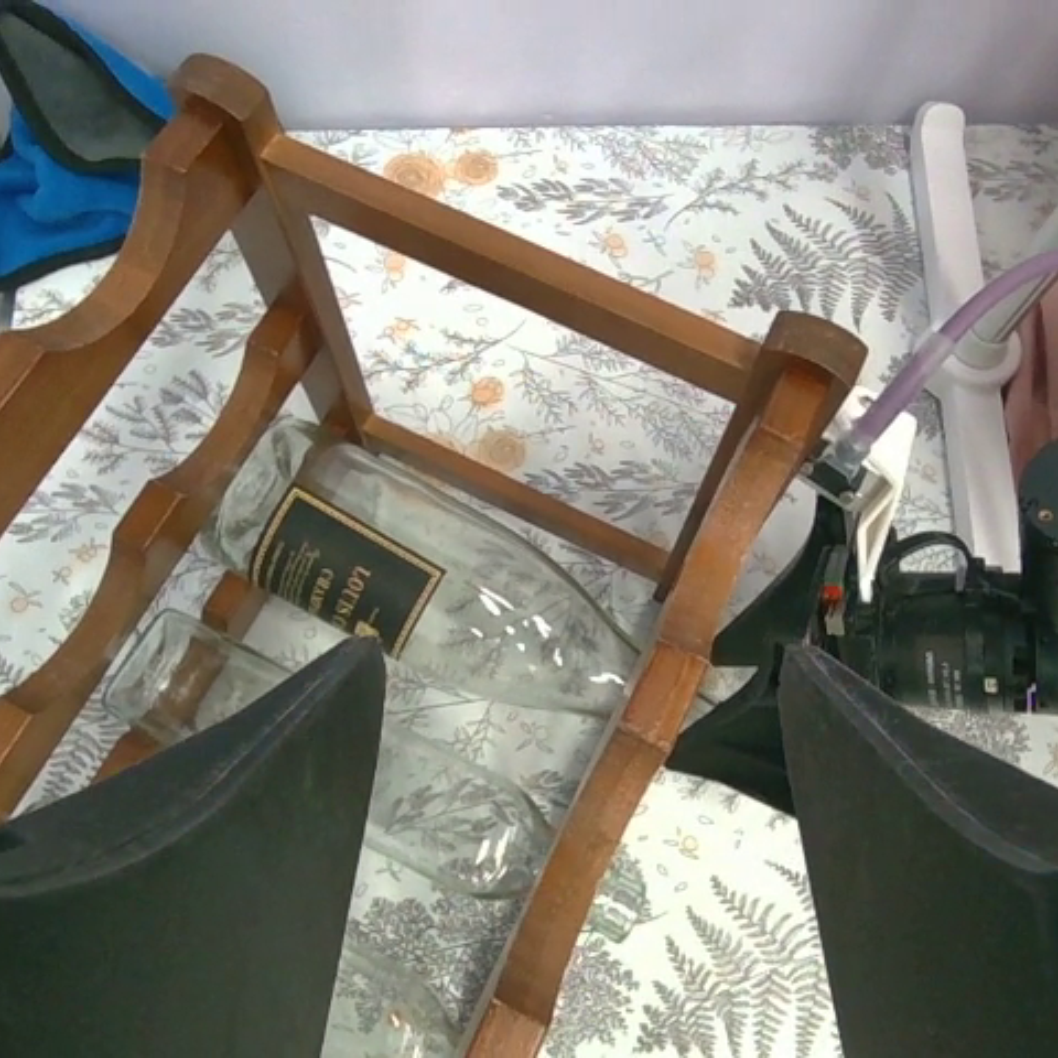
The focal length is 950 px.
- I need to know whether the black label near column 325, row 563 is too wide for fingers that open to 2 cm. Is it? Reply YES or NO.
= YES
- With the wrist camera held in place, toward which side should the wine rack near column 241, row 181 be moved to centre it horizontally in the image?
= right
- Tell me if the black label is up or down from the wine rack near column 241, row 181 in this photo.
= down
